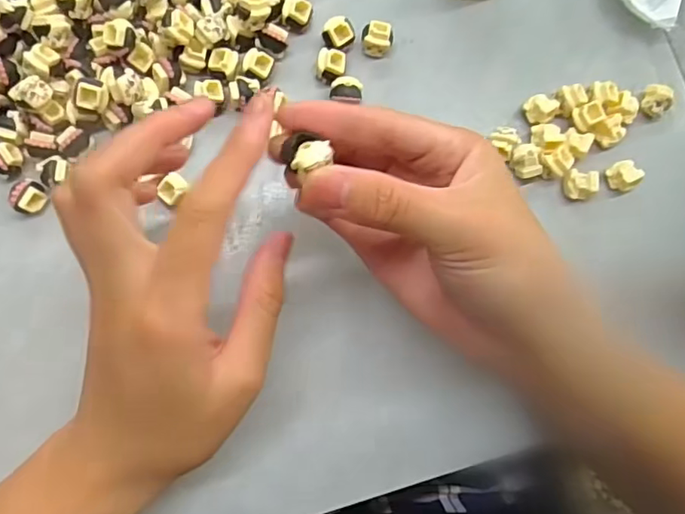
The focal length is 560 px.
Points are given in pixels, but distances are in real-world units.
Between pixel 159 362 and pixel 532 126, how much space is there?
8.70 inches

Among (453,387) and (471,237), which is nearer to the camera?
(471,237)

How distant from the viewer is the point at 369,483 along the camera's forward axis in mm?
265

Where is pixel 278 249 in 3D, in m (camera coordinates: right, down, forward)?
(-0.025, -0.003, 0.216)

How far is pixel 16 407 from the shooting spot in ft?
0.828

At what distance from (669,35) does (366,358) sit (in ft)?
0.812

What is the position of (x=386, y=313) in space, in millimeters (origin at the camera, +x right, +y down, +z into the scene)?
(20, 27, 266)

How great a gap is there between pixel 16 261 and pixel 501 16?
28.3cm

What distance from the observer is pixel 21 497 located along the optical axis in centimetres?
20.8

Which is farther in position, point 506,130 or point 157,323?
point 506,130

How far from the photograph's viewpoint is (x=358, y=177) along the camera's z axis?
18.8 cm

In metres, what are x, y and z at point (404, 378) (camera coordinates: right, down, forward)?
(0.029, 0.058, 0.268)

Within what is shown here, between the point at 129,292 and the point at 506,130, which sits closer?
the point at 129,292

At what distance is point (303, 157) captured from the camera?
7.32 inches

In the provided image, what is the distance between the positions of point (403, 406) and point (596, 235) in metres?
0.137

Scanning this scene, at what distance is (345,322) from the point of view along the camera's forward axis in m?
0.269

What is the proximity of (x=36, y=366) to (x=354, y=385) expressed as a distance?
0.152m

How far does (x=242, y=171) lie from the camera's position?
183 mm

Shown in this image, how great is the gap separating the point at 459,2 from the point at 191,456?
26.6 cm

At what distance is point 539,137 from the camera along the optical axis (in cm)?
29.0

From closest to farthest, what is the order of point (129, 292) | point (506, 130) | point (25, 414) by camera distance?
point (129, 292), point (25, 414), point (506, 130)

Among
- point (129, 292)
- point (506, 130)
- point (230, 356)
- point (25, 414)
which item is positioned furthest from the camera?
point (506, 130)

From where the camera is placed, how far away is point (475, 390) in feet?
0.853
